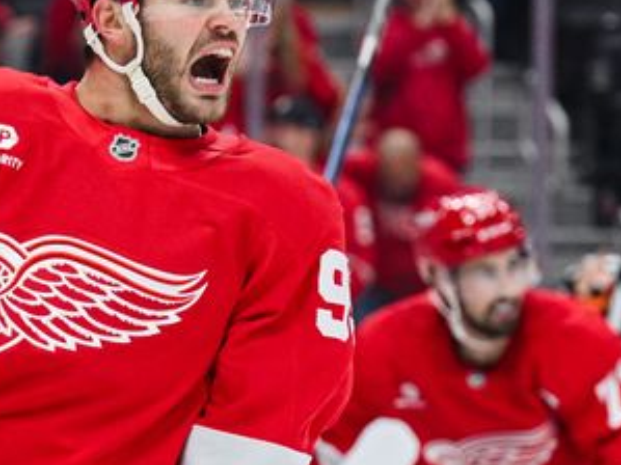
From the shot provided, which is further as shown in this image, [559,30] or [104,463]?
[559,30]

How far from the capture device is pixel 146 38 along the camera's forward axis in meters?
5.68

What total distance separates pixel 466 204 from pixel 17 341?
4.21 m

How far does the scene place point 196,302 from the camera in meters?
5.56

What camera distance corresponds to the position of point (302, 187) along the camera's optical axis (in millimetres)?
5768

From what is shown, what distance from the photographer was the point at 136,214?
18.3 feet

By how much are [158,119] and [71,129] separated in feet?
0.35

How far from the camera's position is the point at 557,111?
607 inches

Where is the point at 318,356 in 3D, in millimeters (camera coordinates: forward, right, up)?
(5711, 8, -123)

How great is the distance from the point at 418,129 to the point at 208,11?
9.68 meters

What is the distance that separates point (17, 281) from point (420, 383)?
4447mm

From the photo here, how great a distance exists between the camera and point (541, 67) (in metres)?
15.4

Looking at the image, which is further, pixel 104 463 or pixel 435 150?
pixel 435 150

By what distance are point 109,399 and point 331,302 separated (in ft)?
1.07

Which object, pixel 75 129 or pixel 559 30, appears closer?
pixel 75 129

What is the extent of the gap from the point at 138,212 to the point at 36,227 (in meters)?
0.10

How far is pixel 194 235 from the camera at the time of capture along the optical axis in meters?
5.57

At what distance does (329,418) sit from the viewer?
590 centimetres

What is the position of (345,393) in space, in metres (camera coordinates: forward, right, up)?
(5.91, 0.04, -0.17)

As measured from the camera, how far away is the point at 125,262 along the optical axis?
5.54 meters

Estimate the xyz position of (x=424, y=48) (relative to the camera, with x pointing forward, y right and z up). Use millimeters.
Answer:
(15410, 306, 493)
